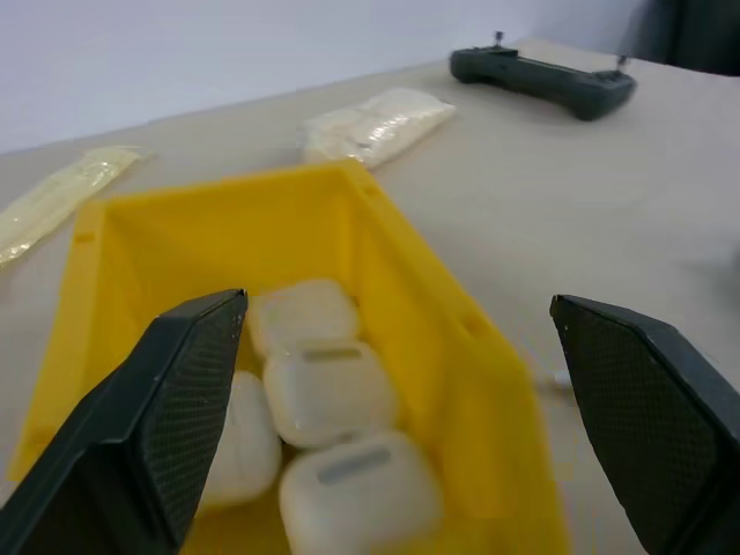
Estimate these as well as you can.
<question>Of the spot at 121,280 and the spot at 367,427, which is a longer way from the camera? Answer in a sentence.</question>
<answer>It would be the spot at 121,280.</answer>
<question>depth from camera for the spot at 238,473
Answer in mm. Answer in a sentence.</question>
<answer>The spot at 238,473 sits about 156 millimetres away.</answer>
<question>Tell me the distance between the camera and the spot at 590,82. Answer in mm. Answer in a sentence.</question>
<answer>It's roughly 479 millimetres from the lens.</answer>
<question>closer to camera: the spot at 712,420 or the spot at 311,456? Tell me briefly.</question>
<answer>The spot at 712,420, by the look of it.</answer>
